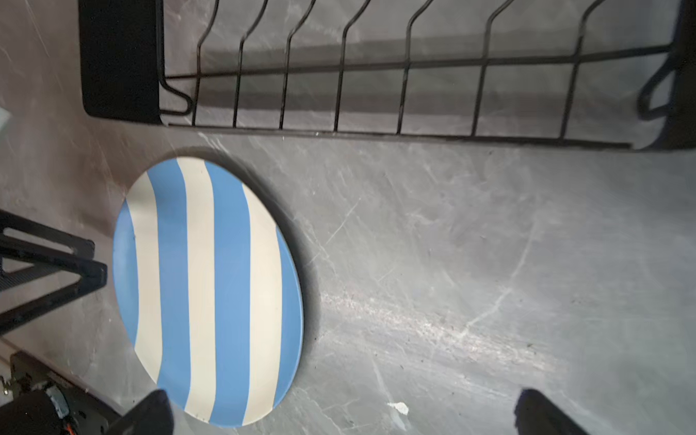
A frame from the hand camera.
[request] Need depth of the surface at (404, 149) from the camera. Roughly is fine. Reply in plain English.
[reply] The range from the camera to the surface at (404, 149) is 8 inches.
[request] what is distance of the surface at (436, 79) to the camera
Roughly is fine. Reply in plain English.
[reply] Looking through the camera, the surface at (436, 79) is about 7 inches away.
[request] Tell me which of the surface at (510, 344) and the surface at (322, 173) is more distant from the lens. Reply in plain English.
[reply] Of the two, the surface at (510, 344) and the surface at (322, 173), the farther is the surface at (322, 173).
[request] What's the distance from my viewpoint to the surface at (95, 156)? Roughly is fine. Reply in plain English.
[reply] The scene depth at the surface at (95, 156) is 13 inches.
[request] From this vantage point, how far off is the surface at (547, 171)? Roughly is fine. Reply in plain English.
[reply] From the lens, the surface at (547, 171) is about 7 inches away.
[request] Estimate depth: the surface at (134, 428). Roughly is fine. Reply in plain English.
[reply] Relative to the camera, the surface at (134, 428) sits at a depth of 3 inches.
